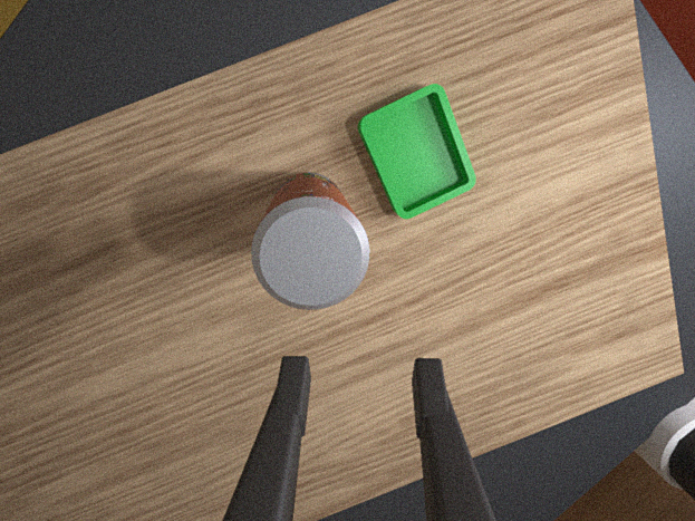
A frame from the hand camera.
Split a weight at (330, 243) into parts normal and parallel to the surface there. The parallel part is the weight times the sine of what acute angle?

0°

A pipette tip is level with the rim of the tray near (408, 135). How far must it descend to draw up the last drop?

0.012 m

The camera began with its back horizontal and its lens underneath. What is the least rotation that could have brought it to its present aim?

18°

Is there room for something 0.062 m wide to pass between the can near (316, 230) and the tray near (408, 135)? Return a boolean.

False

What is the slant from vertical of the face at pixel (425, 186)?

90°

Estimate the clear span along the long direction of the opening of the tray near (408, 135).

0.069 m

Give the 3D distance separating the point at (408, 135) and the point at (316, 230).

0.152 m

